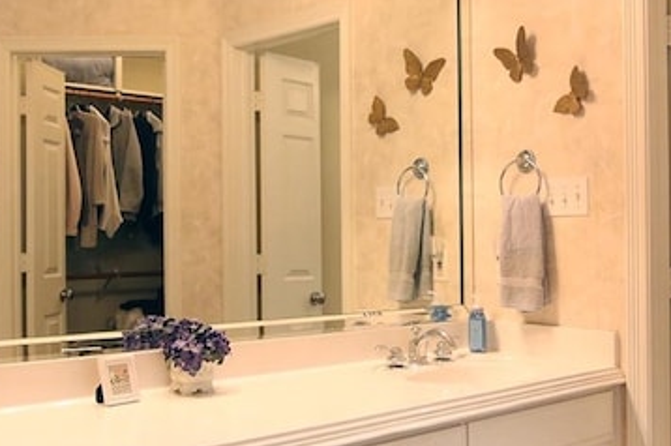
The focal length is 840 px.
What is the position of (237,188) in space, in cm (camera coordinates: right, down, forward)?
(-26, -9, 230)

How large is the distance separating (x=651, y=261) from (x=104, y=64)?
5.13ft

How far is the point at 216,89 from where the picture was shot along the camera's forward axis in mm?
2261

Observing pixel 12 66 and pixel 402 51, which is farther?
pixel 402 51

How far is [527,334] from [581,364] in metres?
0.28

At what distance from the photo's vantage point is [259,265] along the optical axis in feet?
7.69

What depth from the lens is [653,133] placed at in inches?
93.9

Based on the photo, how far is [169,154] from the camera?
2.18 m

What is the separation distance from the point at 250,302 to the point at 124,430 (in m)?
0.72

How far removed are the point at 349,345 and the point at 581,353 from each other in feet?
2.29

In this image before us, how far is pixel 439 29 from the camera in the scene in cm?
286

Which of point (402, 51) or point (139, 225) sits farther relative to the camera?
point (402, 51)

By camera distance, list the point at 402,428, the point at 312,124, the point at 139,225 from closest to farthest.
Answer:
the point at 402,428 → the point at 139,225 → the point at 312,124

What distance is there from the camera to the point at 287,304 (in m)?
2.40

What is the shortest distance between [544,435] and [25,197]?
140 cm

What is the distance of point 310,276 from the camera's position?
248cm

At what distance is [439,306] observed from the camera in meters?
2.76

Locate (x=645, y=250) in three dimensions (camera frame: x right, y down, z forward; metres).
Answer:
(0.89, 0.08, 2.36)

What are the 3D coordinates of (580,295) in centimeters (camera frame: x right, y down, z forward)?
(74, 22, 252)

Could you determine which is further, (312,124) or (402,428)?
(312,124)

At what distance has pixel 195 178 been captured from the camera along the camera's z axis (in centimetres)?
222

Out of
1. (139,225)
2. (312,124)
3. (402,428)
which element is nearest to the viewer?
(402,428)

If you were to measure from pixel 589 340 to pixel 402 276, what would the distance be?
63 centimetres
